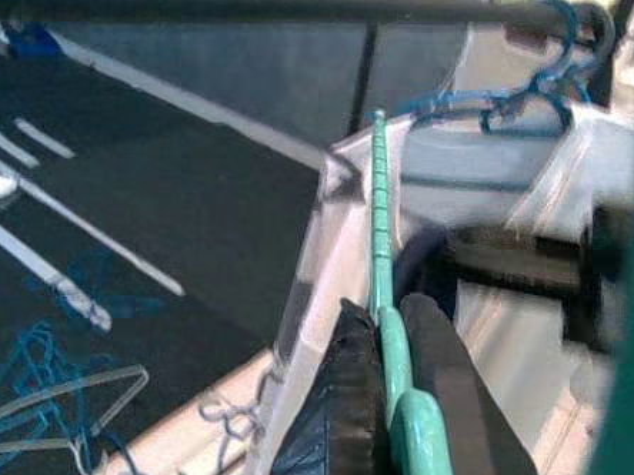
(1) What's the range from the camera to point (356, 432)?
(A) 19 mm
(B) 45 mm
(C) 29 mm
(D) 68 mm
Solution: D
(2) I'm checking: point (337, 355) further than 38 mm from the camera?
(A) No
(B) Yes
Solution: B
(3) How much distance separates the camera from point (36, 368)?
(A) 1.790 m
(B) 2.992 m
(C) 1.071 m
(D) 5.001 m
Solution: C
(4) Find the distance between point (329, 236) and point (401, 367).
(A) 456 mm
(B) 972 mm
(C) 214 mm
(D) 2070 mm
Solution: A
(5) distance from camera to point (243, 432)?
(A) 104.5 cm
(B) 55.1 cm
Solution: A
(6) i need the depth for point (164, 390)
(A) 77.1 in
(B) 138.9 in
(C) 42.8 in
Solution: C
